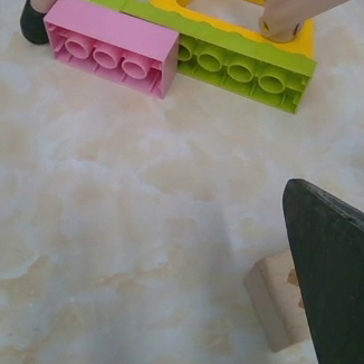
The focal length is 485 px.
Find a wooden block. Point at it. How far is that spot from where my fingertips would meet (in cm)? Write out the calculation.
Where the fingertips would meet: at (139, 191), depth ~ 14.9 cm
Wooden block: at (275, 301), depth ~ 16.9 cm
Forward = object depth - fingertip depth = 16.9 - 14.9 = 2.0 cm
Right of the fingertips ~ 4.7 cm
Down from the fingertips ~ 4.2 cm
Straight-line distance = sqrt(forward**2 + right**2 + down**2) = sqrt(2.0**2 + 4.7**2 + 4.2**2) = 6.6 cm
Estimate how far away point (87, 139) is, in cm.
23.6
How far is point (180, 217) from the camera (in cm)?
21.6
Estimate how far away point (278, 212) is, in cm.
21.6
